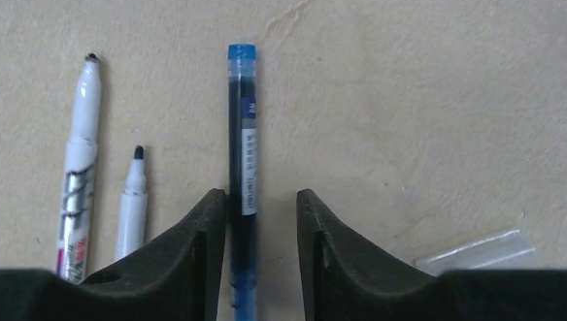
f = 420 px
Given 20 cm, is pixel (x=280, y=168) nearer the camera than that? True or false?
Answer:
True
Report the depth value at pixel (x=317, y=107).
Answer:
14.9 cm
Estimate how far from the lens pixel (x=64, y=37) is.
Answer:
14.0 cm
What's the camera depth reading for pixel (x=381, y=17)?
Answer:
14.6 cm
